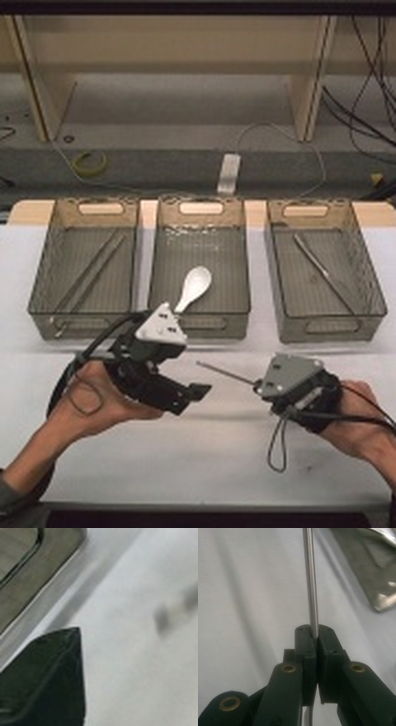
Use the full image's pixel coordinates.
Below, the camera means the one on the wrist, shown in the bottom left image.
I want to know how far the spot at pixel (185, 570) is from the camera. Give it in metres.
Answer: Estimated at 0.240 metres.
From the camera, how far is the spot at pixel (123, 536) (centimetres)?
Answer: 25.6 centimetres, roughly.
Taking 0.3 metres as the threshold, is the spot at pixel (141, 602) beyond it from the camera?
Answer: No.
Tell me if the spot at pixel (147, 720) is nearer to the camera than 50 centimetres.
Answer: Yes.
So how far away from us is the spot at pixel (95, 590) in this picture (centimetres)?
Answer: About 24.2 centimetres from the camera.
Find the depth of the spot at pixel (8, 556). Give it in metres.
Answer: Close to 0.208 metres.
